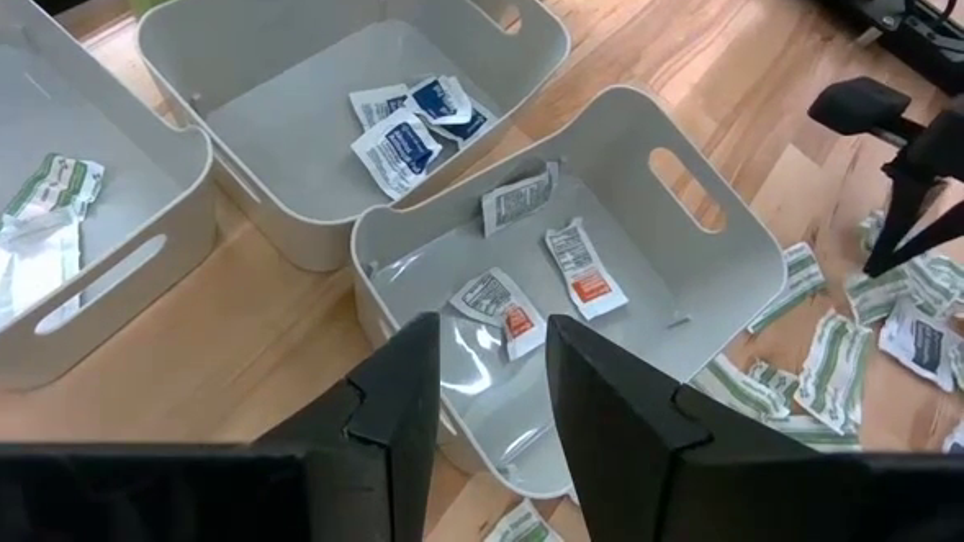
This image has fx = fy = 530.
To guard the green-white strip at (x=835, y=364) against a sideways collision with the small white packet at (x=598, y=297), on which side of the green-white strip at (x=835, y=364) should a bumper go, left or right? left
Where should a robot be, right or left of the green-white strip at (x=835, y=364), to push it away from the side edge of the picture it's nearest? right
